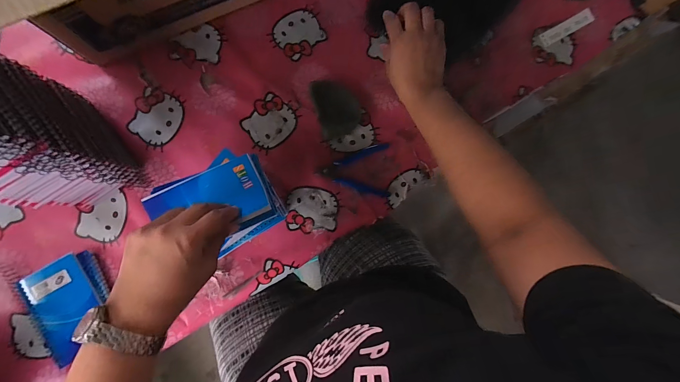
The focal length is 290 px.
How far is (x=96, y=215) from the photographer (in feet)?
1.354

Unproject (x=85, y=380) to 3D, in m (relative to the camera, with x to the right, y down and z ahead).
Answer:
(-0.196, 0.146, 0.221)

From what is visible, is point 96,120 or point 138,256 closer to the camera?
point 138,256

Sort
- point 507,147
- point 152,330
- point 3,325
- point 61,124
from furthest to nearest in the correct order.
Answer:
point 507,147
point 3,325
point 61,124
point 152,330

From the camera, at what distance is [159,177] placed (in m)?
0.429

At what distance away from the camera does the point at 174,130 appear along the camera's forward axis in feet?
1.436

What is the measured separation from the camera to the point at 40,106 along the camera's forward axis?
0.308 meters

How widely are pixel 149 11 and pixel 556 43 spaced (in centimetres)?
64.6

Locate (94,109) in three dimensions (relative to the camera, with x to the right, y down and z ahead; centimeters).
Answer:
(-35.0, -11.6, 40.9)

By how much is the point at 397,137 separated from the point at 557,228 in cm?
25.3

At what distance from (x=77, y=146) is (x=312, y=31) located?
1.168 ft

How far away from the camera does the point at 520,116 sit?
0.485m

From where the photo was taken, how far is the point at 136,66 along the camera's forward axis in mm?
428

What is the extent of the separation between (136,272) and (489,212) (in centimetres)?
35.7

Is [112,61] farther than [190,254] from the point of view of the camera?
Yes

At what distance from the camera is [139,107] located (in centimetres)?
43.3

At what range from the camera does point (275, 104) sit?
0.452 metres

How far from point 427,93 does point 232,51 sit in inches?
12.07

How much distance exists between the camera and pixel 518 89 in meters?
0.497

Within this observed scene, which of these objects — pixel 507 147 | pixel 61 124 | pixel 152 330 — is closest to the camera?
pixel 152 330

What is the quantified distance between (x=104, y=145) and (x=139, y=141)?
0.182 ft

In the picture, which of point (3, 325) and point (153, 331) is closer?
point (153, 331)

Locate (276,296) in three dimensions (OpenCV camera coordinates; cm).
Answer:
(-11.0, 18.1, 49.5)
